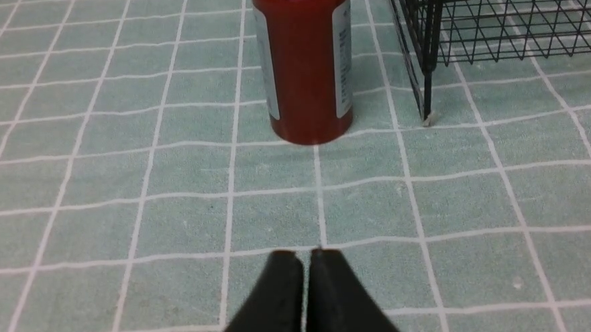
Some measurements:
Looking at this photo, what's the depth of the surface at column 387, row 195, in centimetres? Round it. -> Maybe 33 centimetres.
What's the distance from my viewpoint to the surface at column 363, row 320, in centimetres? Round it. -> Its depth is about 9 centimetres.
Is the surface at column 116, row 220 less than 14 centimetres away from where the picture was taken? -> no
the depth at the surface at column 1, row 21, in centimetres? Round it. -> The depth is 50 centimetres.
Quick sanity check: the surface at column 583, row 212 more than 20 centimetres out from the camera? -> yes
